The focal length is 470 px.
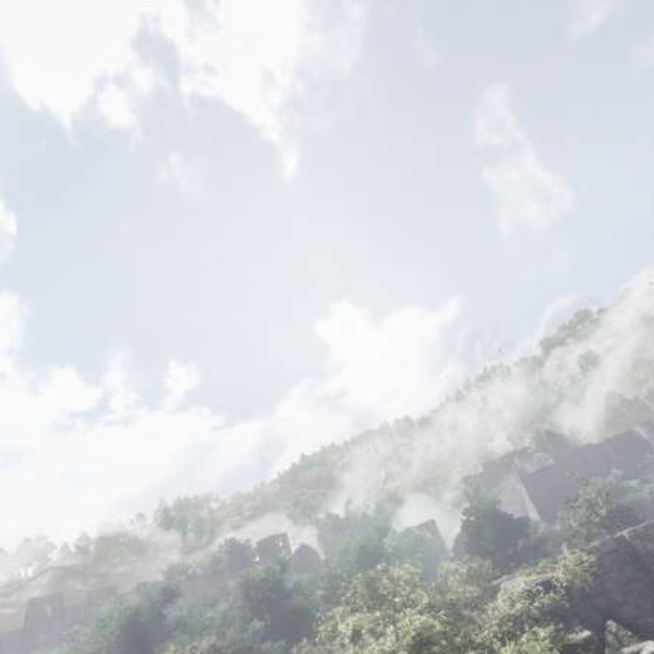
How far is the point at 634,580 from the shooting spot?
15.6m

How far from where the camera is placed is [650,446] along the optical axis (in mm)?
66655

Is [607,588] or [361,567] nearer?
[607,588]

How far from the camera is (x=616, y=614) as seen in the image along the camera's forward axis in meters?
15.3

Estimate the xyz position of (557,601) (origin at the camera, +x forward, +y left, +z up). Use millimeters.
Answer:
(11394, -5612, -6687)

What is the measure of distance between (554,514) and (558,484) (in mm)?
3749

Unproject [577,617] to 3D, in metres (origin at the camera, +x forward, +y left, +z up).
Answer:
(11.79, -6.34, -7.34)

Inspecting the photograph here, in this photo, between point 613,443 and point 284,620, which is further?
point 613,443

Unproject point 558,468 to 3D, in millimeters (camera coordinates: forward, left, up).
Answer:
(61377, -30500, -18624)

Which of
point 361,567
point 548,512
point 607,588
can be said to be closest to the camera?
point 607,588

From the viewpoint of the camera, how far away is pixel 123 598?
113 ft

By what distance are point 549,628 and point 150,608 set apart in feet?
108

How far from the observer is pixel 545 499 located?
2397 inches

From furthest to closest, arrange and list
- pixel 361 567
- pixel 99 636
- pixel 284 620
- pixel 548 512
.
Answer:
pixel 548 512, pixel 361 567, pixel 284 620, pixel 99 636

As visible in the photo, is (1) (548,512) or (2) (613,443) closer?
(1) (548,512)

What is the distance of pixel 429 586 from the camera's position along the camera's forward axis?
13.6 meters

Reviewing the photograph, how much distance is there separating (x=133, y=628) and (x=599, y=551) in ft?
104

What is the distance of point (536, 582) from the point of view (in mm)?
12142

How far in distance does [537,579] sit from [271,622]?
120ft

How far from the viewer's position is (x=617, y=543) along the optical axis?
635 inches

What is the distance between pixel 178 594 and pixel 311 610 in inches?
480

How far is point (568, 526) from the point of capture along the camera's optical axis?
50999 mm

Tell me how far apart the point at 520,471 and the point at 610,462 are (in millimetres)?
11319
